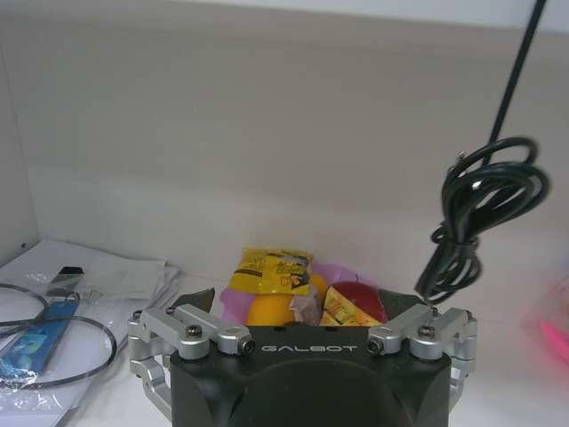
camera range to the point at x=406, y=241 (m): 0.509
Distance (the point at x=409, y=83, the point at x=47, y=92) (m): 0.506
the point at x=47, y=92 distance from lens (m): 0.501
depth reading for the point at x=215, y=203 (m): 0.535
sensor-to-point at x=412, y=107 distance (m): 0.446
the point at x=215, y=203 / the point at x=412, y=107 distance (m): 0.308
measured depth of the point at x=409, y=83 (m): 0.435
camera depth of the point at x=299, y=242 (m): 0.540
